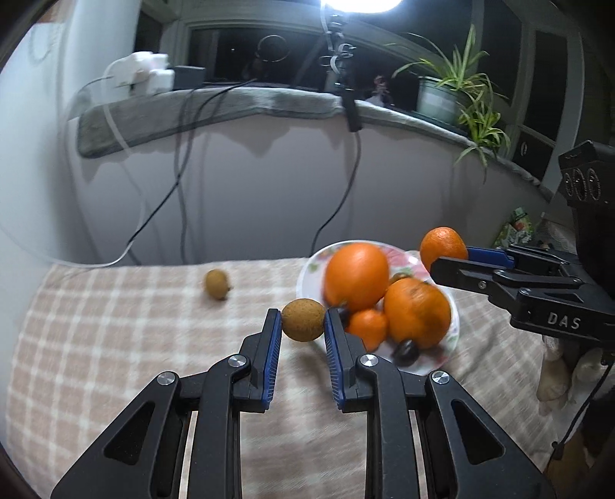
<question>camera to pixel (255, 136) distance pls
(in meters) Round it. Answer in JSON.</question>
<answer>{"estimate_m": 0.32}</answer>
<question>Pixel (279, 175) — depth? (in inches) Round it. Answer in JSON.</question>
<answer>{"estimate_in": 15}</answer>
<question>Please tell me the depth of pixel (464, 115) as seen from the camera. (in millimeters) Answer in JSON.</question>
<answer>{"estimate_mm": 294}</answer>
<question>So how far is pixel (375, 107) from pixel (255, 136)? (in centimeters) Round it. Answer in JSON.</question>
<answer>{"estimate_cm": 20}</answer>
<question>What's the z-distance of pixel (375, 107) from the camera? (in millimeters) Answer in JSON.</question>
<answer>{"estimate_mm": 321}</answer>
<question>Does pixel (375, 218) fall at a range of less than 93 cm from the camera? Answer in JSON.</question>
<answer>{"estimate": true}</answer>
